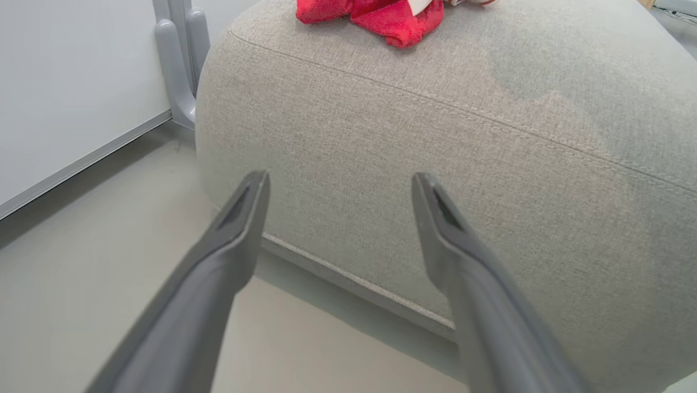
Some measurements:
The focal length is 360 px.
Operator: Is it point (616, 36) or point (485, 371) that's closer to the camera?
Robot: Looks like point (485, 371).
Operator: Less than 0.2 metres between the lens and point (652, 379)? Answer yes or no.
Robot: no
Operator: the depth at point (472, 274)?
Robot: It's about 0.077 metres away.
